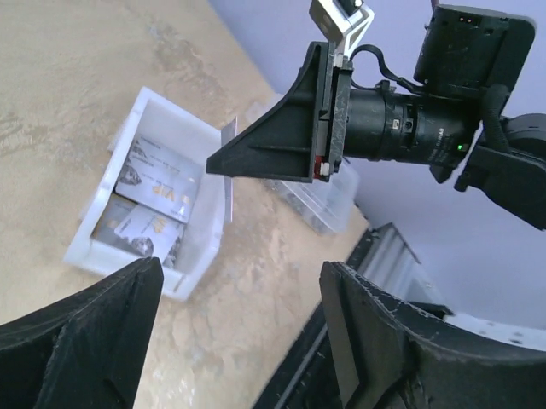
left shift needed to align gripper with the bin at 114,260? Yes.
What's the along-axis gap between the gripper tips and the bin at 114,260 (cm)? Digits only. 10.1
